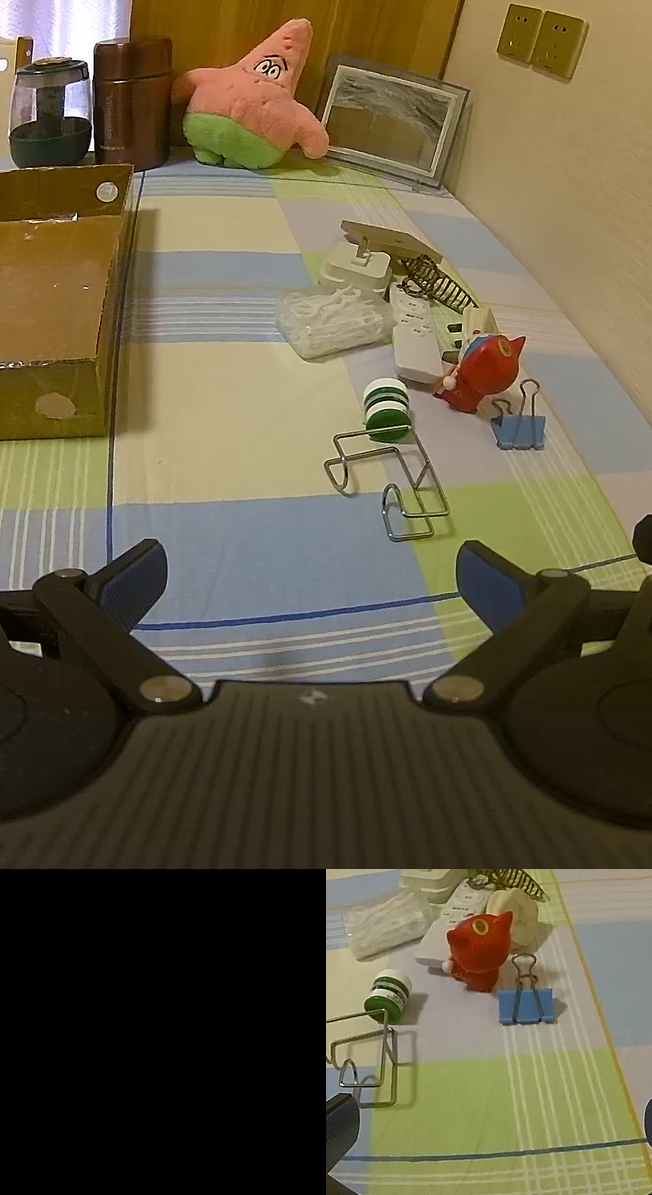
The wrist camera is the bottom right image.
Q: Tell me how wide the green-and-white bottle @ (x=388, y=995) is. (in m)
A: 0.031 meters.
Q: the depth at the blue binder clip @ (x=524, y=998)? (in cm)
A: 32.8 centimeters.
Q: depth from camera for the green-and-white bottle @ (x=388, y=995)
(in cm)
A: 32.4 centimeters.
